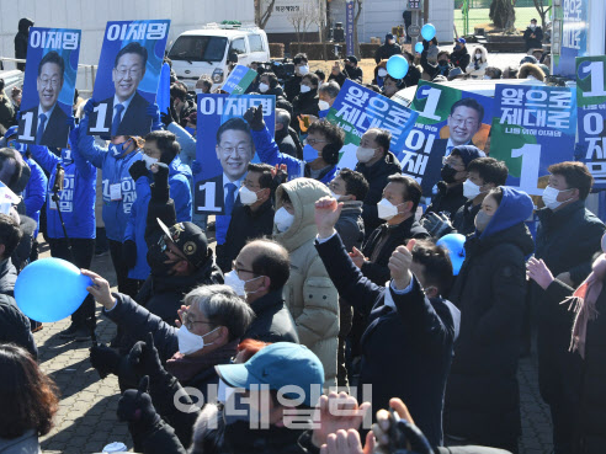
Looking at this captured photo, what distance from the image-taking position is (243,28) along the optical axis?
27.2 m

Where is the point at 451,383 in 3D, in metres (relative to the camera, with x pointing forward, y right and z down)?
(4.82, 0.77, 0.81)

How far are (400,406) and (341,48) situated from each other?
135 ft

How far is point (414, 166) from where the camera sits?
314 inches

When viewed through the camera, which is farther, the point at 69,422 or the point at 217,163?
the point at 217,163

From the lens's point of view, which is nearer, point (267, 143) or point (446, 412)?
point (446, 412)

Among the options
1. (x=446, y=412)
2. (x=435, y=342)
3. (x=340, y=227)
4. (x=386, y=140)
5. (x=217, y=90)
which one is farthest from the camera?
(x=217, y=90)

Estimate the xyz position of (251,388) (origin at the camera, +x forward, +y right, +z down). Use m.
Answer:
(3.05, -0.17, 0.53)

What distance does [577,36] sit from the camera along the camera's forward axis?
412 inches

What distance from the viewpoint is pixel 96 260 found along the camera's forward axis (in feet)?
34.8

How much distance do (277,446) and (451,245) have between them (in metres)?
2.21

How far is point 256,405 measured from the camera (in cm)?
304

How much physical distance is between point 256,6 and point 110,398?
43.6 m

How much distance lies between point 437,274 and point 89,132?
4.33 m

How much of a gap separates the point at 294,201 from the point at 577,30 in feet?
21.4

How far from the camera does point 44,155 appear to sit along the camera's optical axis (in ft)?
28.6

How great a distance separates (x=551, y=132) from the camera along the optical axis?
24.6ft

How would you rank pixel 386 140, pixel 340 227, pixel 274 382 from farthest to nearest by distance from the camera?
pixel 386 140, pixel 340 227, pixel 274 382

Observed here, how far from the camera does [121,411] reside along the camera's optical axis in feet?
10.1

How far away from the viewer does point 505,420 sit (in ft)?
15.6

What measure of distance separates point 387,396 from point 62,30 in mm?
5500

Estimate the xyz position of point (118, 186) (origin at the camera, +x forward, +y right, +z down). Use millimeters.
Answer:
(7350, -1471, -325)
